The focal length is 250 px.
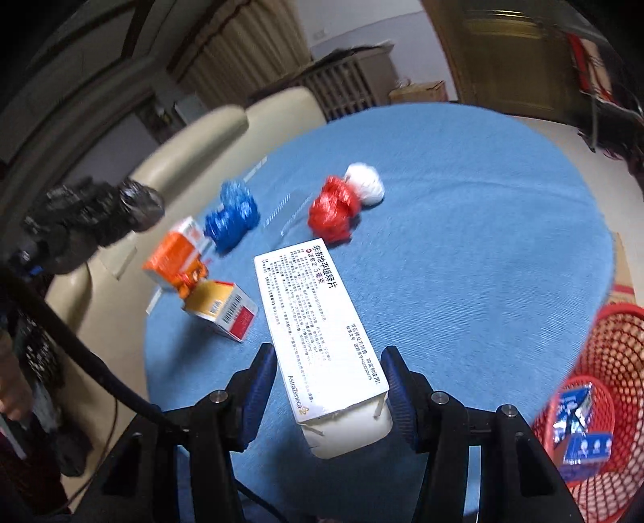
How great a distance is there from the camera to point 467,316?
16.2 cm

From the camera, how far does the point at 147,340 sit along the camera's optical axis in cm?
35.6

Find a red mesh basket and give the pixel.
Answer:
[616, 354]

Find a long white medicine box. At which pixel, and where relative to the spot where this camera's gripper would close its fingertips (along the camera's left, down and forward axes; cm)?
(314,318), offset (0.6, -2.0, -1.2)

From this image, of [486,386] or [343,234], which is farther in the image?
[343,234]

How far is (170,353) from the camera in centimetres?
29.9

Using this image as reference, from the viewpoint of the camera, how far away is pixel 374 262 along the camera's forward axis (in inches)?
9.29

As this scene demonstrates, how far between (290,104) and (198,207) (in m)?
0.552

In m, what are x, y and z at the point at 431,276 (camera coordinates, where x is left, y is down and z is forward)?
(-0.090, -0.006, 0.198)

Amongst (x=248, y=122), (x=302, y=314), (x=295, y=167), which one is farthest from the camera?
(x=248, y=122)

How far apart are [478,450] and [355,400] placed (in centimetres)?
10.0

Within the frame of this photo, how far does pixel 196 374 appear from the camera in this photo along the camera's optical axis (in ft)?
0.820

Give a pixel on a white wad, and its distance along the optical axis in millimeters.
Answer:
(366, 184), 273 millimeters

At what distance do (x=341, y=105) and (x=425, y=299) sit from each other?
228.7 centimetres

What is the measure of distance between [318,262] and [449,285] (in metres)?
0.116

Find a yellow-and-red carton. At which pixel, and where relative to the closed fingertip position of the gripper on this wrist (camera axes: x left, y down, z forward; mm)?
[221, 310], offset (101, -10, 95)

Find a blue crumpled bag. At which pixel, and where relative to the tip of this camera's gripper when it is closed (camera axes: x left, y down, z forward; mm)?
(232, 219), offset (152, -139, 241)

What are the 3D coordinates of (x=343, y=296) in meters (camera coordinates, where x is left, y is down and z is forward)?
(-0.009, 0.007, 0.124)

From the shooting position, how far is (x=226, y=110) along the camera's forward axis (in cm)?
64.4

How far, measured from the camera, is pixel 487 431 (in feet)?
0.196

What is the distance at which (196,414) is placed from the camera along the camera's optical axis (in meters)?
0.066

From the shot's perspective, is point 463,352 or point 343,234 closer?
point 463,352
